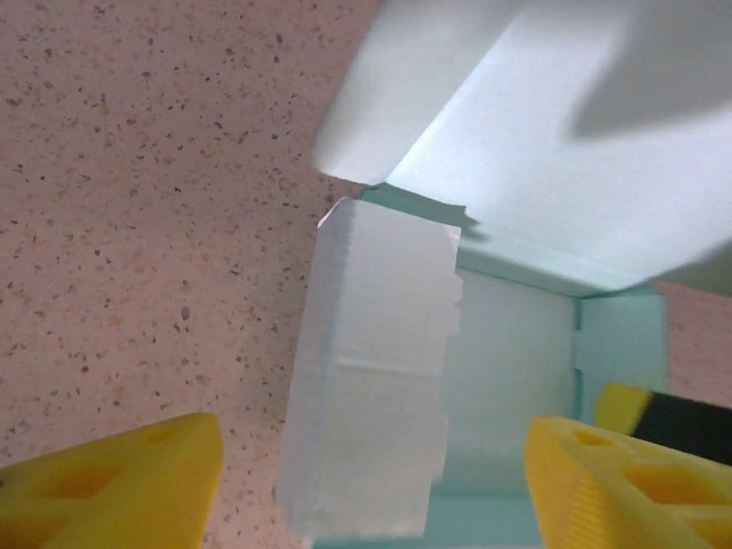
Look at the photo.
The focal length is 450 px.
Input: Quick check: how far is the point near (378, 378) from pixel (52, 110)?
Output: 16.9 centimetres
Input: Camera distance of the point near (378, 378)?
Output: 12.9 centimetres
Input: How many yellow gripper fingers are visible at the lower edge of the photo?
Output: Two yellow gripper fingers are visible.
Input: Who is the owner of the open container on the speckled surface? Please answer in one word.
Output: Unknown
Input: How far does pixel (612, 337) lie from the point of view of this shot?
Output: 21.1 centimetres
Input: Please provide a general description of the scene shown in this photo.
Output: An open, pale blue-green box with a white interior rests on a pinkish speckled surface, with its lid folded back. A white flap or panel runs along one side of the box. Yellow gripper fingers are visible at the lower left and lower right, and a black and yellow object appears near the right edge.
